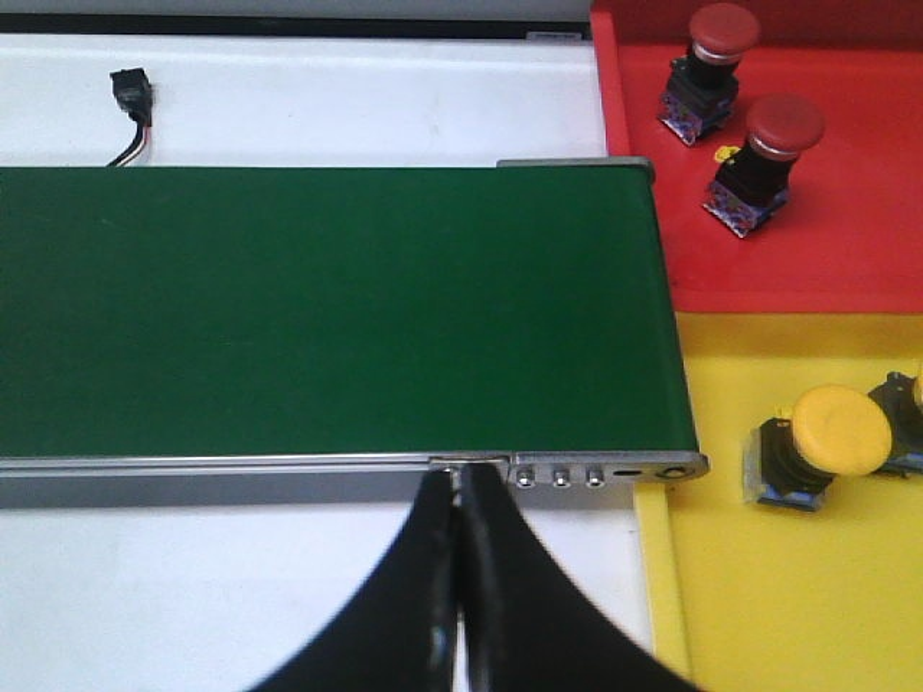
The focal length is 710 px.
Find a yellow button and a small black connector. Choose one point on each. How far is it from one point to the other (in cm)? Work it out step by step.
Yellow button: pixel (841, 431), depth ≈ 28.2 cm
Small black connector: pixel (133, 92), depth ≈ 45.2 cm
Offset across the image ≈ 40.3 cm
Depth offset = 45.2 - 28.2 = 17.0 cm
Total distance = sqrt(offset across the image^2 + depth offset^2) = sqrt(40.3^2 + 17.0^2) = 43.7 cm
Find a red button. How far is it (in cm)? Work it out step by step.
Location: (723, 28)
Edges: (690, 29), (759, 29)
Size in pixels = 759 - 690 = 69 px
True size ≈ 3.6 cm
Distance from the camera = focal length * true size / size in pixels = 710 * 3.6 / 69 = 37.0 cm
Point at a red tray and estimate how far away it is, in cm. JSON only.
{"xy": [841, 251], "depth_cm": 41.1}
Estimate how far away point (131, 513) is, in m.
0.343
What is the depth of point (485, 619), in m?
0.074
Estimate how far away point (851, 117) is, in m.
0.461
